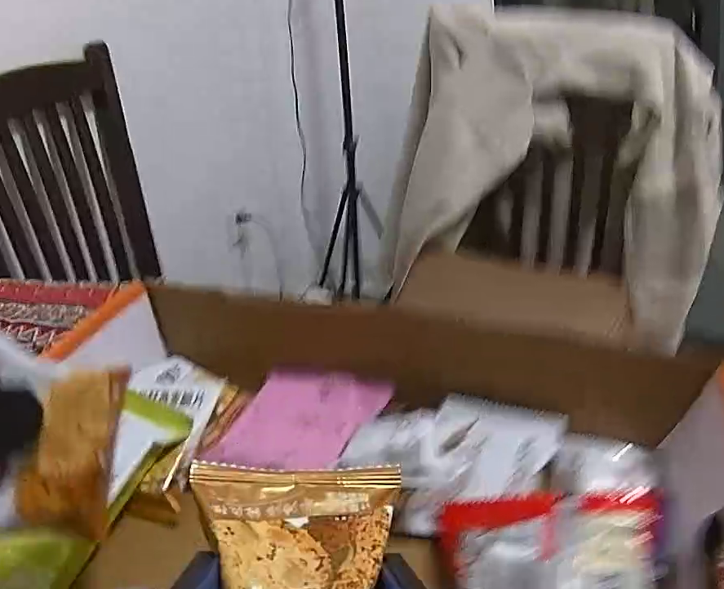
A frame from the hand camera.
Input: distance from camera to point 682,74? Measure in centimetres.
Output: 83.1
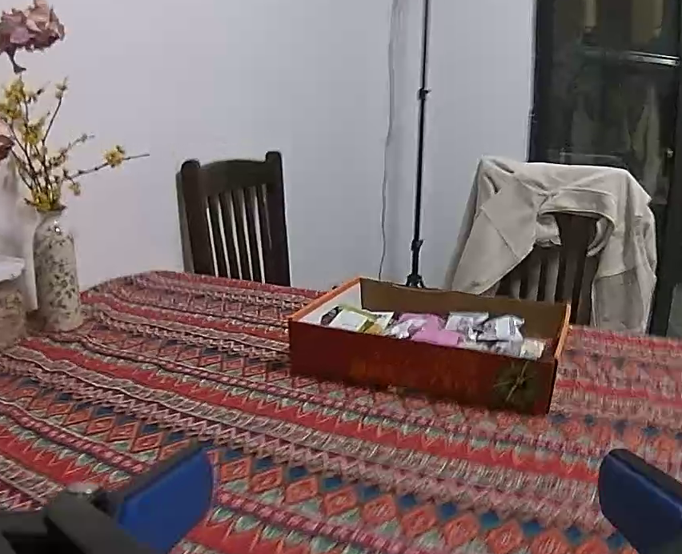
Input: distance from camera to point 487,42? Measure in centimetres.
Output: 205.1
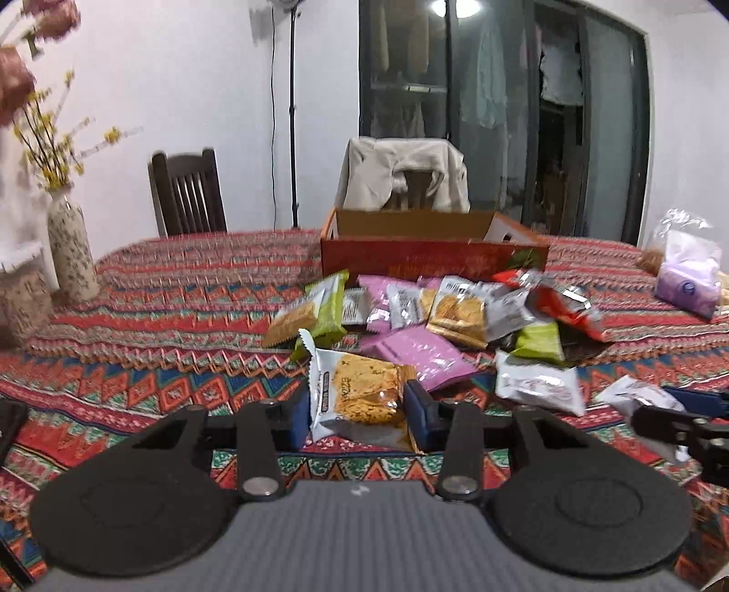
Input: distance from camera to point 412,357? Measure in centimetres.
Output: 28.1
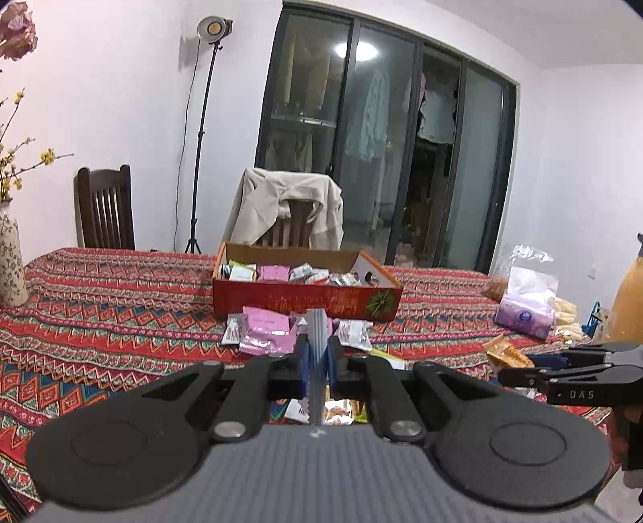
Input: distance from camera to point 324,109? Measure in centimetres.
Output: 203.8
